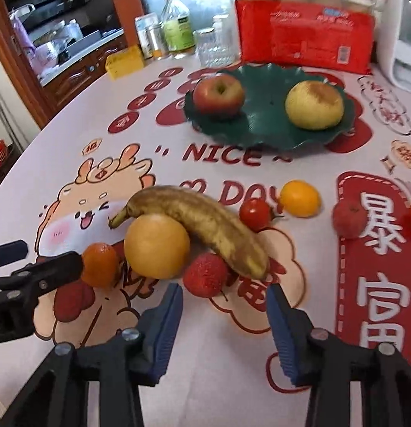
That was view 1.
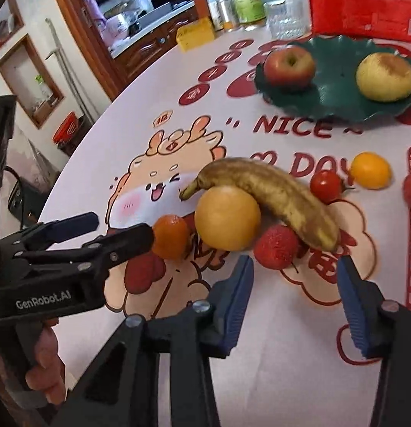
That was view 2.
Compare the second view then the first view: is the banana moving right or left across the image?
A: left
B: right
A
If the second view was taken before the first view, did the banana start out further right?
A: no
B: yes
B
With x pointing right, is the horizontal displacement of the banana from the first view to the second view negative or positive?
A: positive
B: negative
A
